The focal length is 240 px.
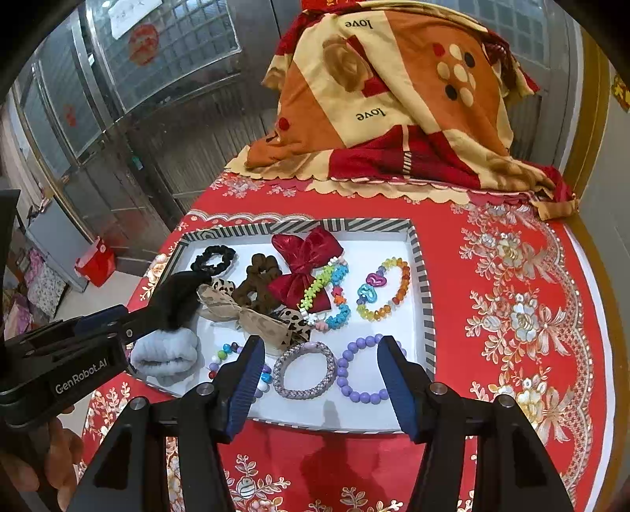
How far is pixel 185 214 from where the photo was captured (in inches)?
43.09

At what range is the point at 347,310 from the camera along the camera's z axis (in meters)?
0.244

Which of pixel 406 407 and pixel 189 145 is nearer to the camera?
pixel 406 407

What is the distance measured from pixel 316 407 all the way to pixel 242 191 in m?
0.400

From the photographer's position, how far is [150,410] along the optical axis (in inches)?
2.47

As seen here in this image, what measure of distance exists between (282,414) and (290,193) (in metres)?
0.342

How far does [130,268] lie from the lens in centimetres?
166.4

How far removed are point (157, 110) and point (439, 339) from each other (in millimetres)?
1076

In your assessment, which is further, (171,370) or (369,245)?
(369,245)

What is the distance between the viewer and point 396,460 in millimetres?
161

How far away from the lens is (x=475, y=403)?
0.225ft

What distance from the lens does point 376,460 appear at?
16.4 cm

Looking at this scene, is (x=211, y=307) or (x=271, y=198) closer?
(x=211, y=307)

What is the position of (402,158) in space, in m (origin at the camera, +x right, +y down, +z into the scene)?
(0.151, -0.215, 0.374)

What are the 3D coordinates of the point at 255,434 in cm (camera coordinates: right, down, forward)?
(-5.9, 14.8, 19.3)

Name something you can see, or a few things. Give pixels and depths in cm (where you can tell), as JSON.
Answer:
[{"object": "red embroidered tablecloth", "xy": [512, 295], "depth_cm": 22.6}, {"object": "silvery woven bracelet", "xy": [305, 370]}, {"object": "purple bead bracelet", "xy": [360, 370]}, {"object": "shiny red bow", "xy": [307, 268], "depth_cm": 27.4}, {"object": "pale blue scrunchie", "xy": [165, 355], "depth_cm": 22.0}]

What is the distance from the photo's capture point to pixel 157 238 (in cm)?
125.5

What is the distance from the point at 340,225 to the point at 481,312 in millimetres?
197
